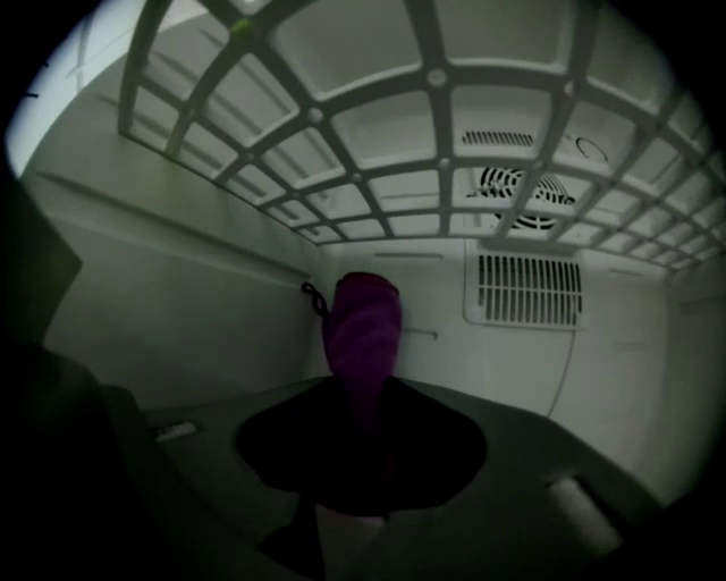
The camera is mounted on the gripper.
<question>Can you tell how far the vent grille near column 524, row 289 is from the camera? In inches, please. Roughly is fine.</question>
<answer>Approximately 4 inches.</answer>
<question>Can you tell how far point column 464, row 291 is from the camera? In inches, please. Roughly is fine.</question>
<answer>Approximately 5 inches.</answer>
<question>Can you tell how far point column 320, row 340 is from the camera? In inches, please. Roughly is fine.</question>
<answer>Approximately 6 inches.</answer>
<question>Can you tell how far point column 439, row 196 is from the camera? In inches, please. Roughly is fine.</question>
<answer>Approximately 3 inches.</answer>
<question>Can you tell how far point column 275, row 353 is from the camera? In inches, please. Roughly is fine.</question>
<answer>Approximately 4 inches.</answer>
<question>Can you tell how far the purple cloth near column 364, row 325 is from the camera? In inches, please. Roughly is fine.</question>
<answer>Approximately 4 inches.</answer>
